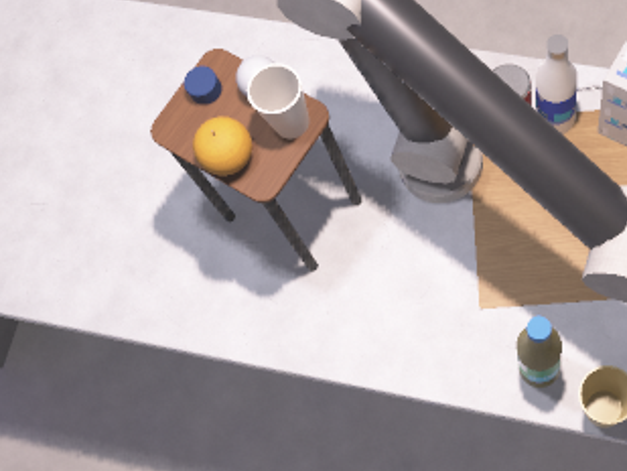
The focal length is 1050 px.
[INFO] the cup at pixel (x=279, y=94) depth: 1.3m.
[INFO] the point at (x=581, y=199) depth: 1.2m.
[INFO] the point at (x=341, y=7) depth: 1.1m.
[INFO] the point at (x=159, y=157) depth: 1.7m.
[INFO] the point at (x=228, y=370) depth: 2.3m.
